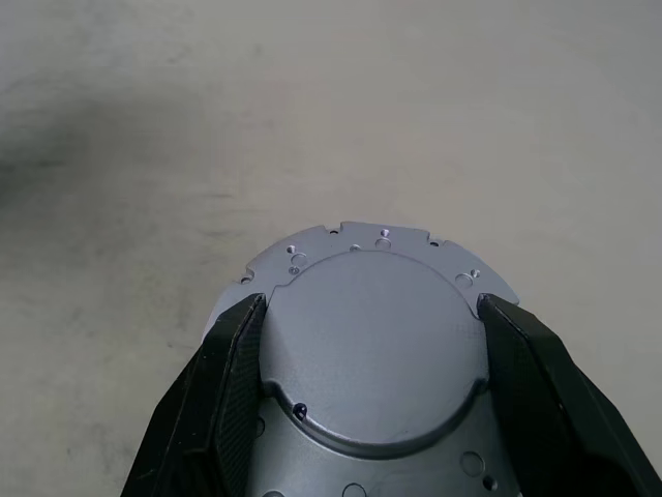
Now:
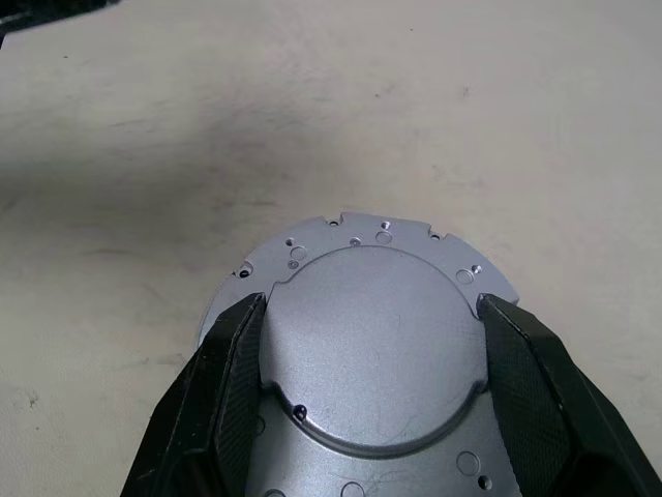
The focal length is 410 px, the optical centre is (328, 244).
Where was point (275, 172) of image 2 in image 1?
[81, 138]
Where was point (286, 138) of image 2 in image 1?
[91, 107]
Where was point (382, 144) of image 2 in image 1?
[186, 104]
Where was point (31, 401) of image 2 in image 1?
out of view
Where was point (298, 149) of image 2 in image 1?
[104, 116]
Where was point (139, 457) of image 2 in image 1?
on the gripper
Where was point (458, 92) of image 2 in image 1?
[257, 56]
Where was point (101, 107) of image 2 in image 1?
out of view
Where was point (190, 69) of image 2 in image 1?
out of view
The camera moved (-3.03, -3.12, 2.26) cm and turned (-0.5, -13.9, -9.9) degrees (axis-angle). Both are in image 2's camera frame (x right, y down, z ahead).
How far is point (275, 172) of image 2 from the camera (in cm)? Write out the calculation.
In image 1: (81, 138)
Lens distortion: small
Corrected for the turn = (81, 138) rotated by (0.5, 13.9, 9.9) degrees = (220, 116)
Shift in y = 116 - 172 = -56 px
Pixels from centre = 116 - 244 = -128 px
Depth = (focal length * move down - pixels from centre * move ahead) / shift = (410 * (-3.12) - (-128) * 2.26) / (-56) = (-1279.2 - (-289.28)) / (-56) = -989.92 / (-56) = 17.7 cm
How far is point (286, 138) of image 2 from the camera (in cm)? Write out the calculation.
In image 1: (91, 107)
Lens distortion: small
Corrected for the turn = (91, 107) rotated by (0.5, 13.9, 9.9) degrees = (232, 89)
Shift in x = 232 - 286 = -54 px
Pixels from centre = 232 - 328 = -96 px
Depth = (focal length * move right - pixels from centre * move ahead) / shift = (410 * (-3.03) - (-96) * 2.26) / (-54) = (-1242.3 - (-216.96)) / (-54) = -1025.34 / (-54) = 19.0 cm
